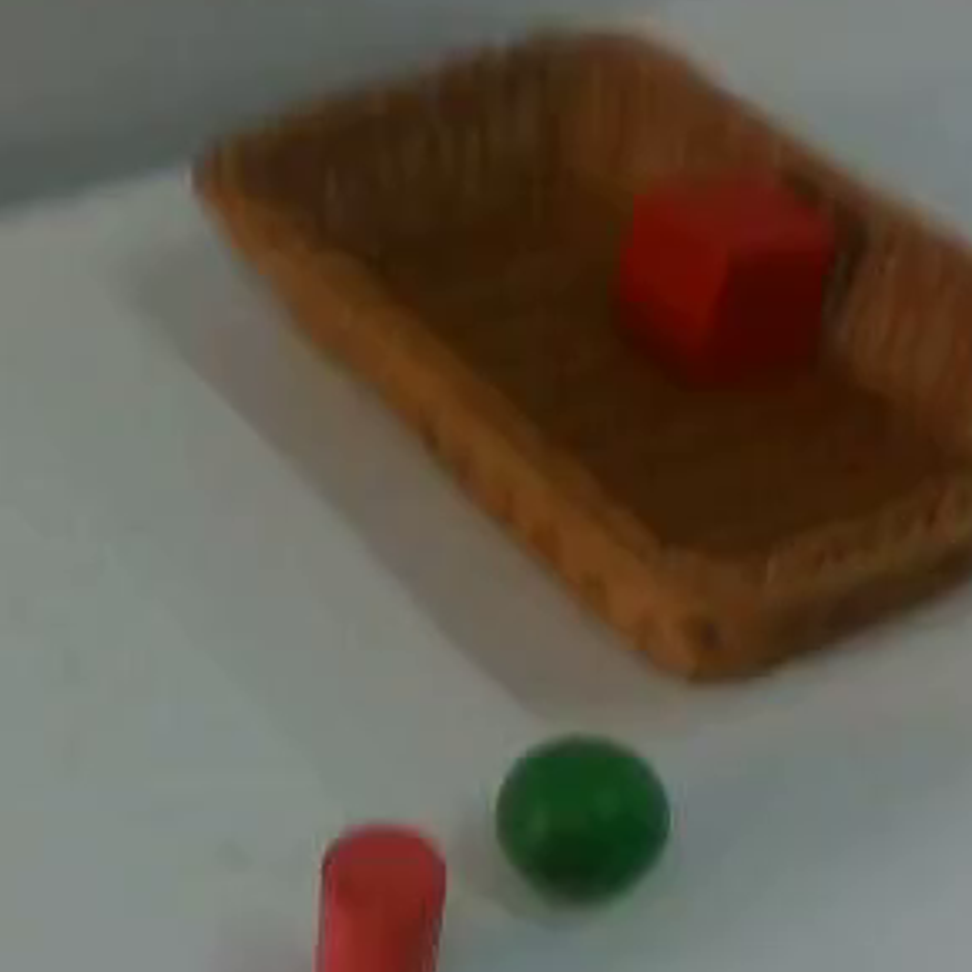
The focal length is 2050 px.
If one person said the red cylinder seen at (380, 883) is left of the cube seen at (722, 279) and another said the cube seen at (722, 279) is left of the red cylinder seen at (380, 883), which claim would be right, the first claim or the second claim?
the first claim
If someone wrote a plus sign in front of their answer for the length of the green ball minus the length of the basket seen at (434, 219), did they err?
yes
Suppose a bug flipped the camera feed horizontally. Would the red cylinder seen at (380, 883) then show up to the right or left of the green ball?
right
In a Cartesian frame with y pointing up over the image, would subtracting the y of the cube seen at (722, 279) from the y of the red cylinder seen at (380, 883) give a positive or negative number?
negative
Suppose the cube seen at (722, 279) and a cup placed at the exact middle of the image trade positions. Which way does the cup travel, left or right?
right
